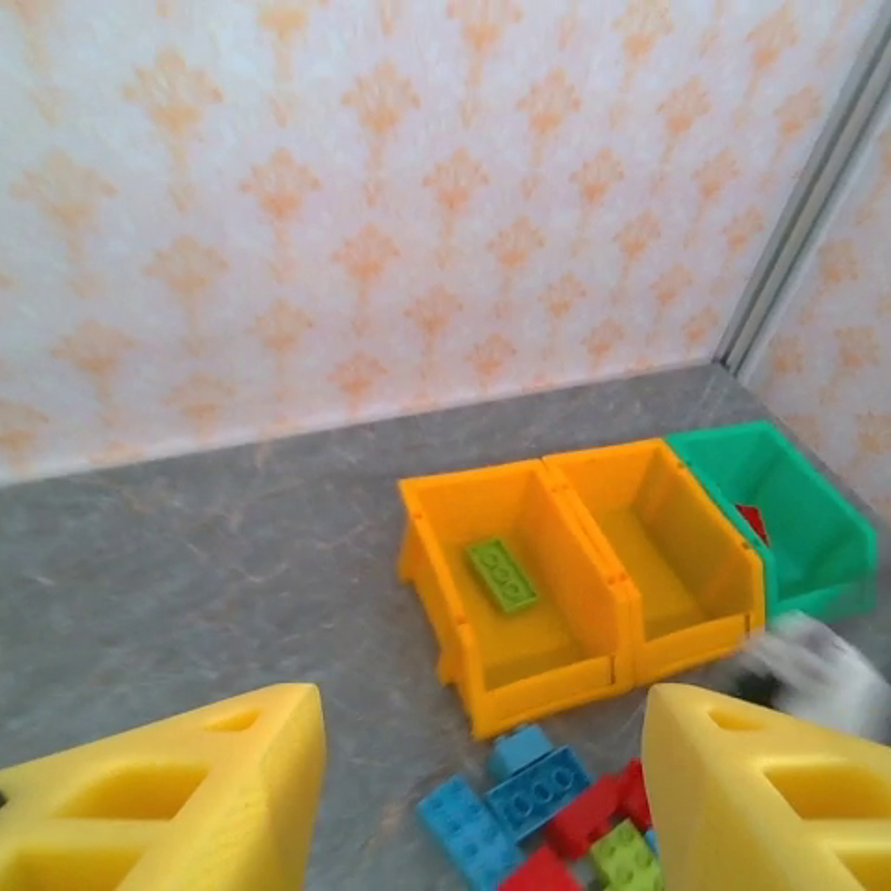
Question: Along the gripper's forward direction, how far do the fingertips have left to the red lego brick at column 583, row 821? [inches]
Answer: approx. 8.7 inches

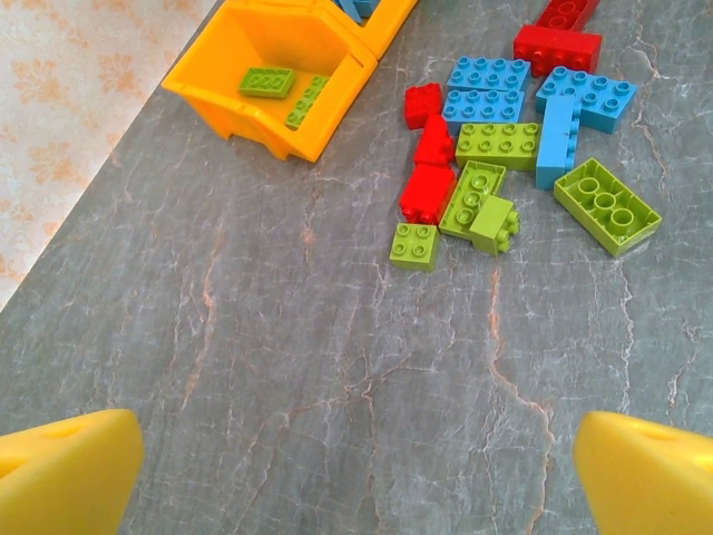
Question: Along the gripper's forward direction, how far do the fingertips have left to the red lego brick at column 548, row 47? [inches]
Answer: approx. 12.8 inches

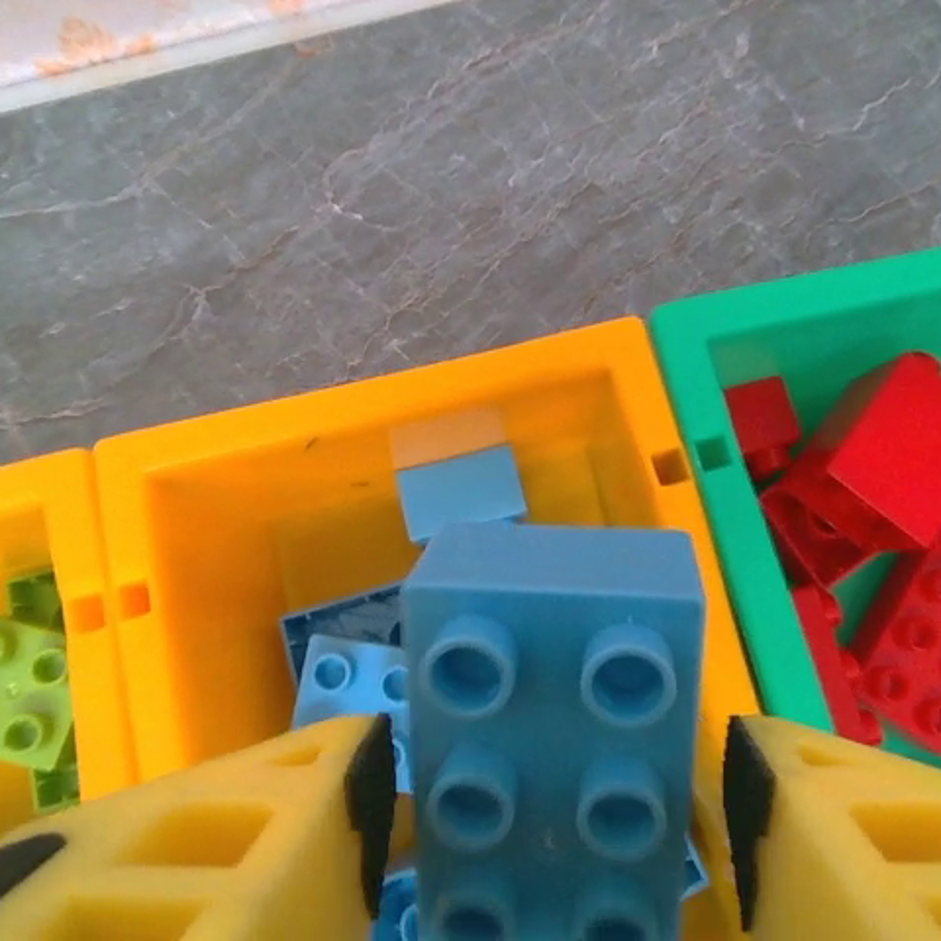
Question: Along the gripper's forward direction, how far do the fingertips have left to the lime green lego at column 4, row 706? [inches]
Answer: approx. 2.8 inches

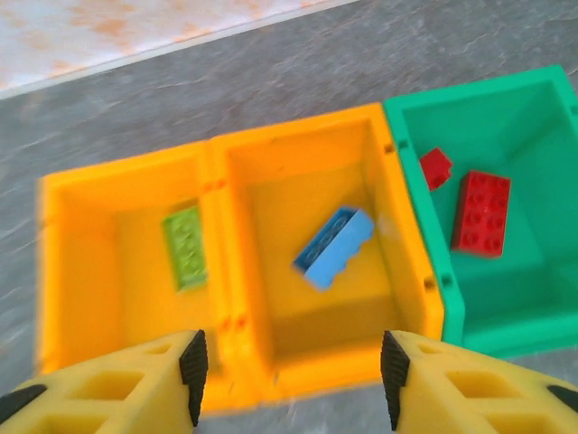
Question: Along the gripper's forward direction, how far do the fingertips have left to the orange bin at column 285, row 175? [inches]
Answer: approx. 8.6 inches

